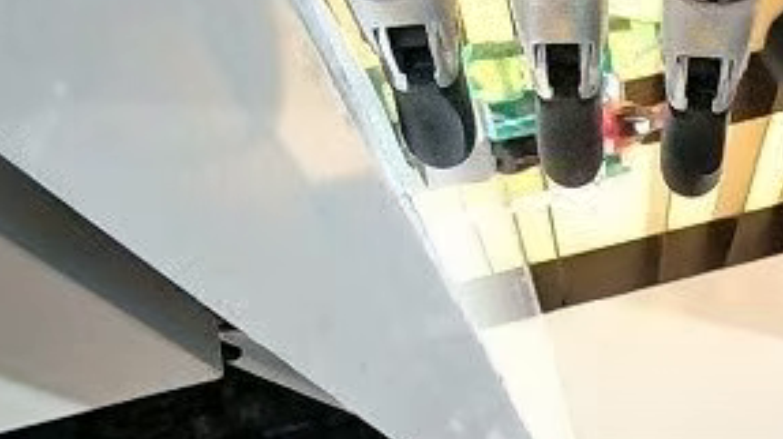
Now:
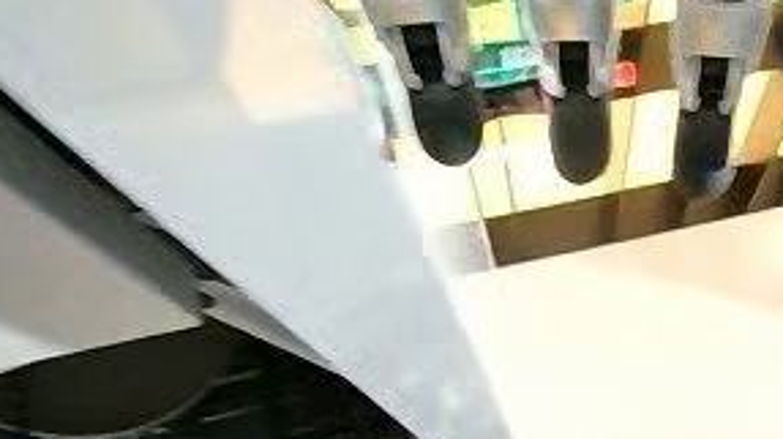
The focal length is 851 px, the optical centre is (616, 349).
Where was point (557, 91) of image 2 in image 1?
moved
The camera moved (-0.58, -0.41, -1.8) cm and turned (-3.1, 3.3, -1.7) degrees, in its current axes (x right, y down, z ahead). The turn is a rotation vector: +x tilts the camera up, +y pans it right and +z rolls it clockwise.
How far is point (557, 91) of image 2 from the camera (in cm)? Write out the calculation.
In image 1: it moved, so can't triangulate
Depth by eye ≈ 16.3 cm
